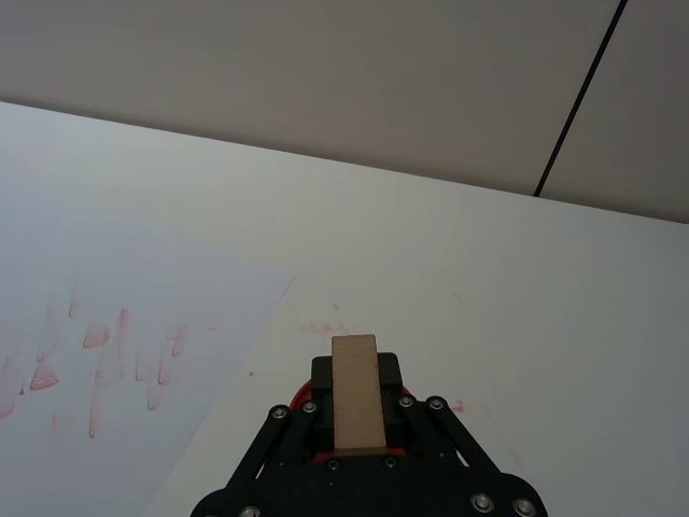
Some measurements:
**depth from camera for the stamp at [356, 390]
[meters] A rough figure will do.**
0.15 meters

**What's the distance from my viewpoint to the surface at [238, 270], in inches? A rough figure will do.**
11 inches

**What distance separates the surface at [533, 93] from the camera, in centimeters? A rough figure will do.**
31 centimeters

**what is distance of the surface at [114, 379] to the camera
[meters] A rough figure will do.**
0.21 meters

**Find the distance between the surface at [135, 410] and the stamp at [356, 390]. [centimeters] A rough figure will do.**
12 centimeters

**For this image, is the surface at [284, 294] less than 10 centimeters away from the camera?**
No

